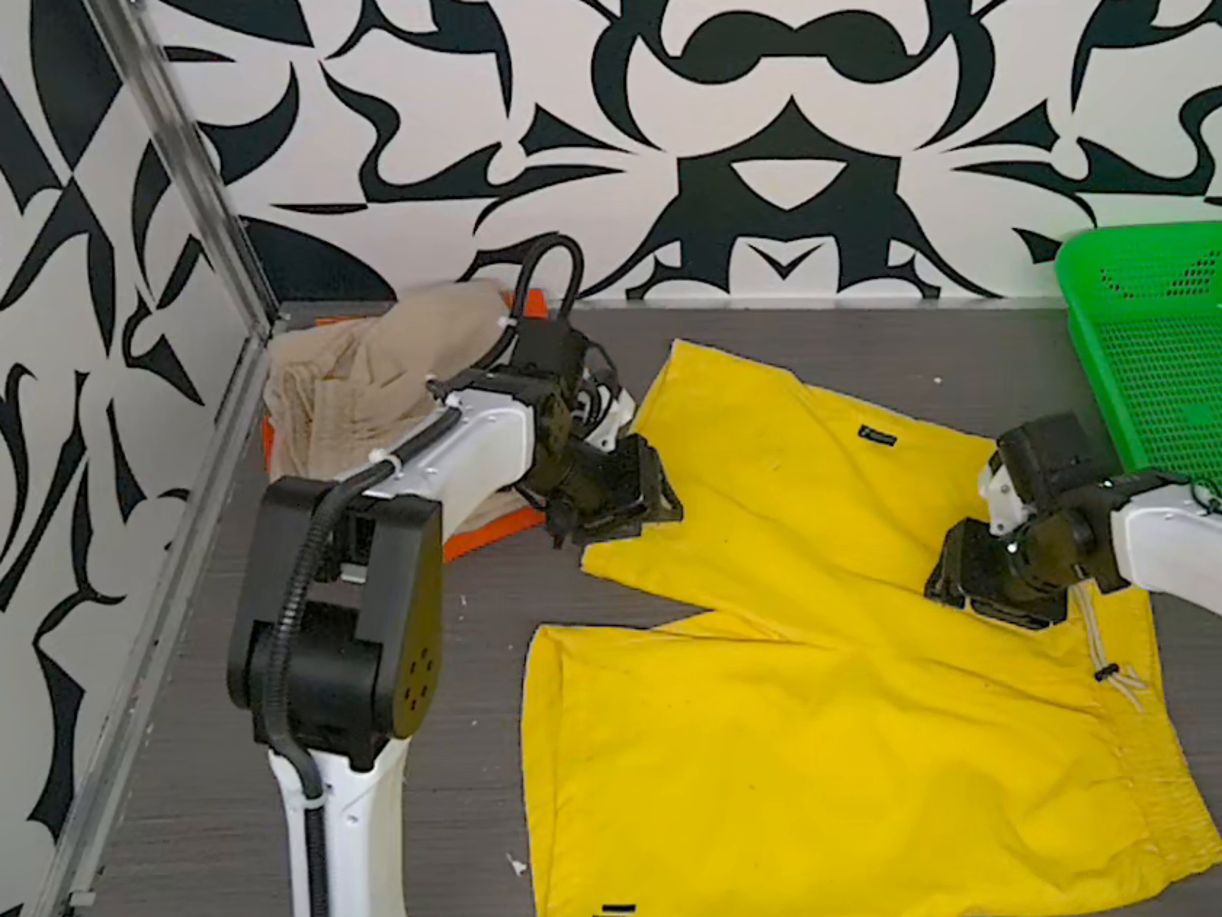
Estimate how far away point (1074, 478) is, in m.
0.793
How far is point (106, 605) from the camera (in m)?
1.001
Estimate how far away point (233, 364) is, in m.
1.260
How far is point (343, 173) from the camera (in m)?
1.147
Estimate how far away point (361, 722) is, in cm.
55.5
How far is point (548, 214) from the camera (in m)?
1.187
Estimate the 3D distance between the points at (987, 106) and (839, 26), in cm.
18.1
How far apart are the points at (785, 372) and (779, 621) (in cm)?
29.9
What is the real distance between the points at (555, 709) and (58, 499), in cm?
45.3
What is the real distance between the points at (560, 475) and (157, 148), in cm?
57.4
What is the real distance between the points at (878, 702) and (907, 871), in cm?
13.5
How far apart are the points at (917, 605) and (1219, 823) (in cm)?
29.1
